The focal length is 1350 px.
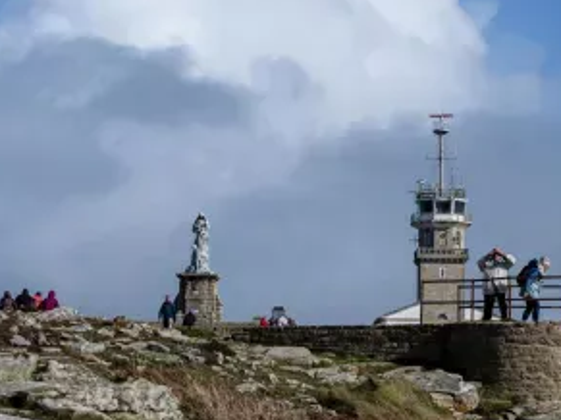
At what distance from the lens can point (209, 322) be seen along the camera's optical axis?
4440 centimetres

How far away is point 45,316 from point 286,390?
32.4ft

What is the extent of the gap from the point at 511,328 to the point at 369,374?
3574 millimetres

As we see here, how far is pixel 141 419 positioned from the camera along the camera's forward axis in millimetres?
14258

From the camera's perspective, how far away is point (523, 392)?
29.2 metres

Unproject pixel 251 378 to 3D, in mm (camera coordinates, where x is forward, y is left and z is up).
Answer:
(24156, 517, -3008)

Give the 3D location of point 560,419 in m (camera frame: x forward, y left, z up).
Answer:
(28.06, -5.78, -4.32)

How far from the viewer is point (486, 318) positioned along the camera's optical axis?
31.3 metres

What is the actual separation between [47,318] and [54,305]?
7782 millimetres

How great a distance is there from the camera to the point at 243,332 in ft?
112

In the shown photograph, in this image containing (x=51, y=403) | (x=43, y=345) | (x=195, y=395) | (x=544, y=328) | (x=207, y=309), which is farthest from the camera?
(x=207, y=309)

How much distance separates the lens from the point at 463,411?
89.8ft

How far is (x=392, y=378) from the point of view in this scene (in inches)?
1083

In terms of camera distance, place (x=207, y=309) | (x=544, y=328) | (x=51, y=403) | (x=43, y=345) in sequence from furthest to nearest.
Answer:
1. (x=207, y=309)
2. (x=544, y=328)
3. (x=43, y=345)
4. (x=51, y=403)

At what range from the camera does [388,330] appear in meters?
32.7

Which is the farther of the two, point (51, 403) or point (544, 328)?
point (544, 328)

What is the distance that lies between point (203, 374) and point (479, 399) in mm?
8561

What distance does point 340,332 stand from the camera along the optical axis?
109 feet

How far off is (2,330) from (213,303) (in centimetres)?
1888

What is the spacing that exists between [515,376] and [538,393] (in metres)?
0.62

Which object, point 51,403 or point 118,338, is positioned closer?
point 51,403

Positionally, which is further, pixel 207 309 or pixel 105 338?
pixel 207 309

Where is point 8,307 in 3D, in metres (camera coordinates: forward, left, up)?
(37.45, 7.54, -2.70)
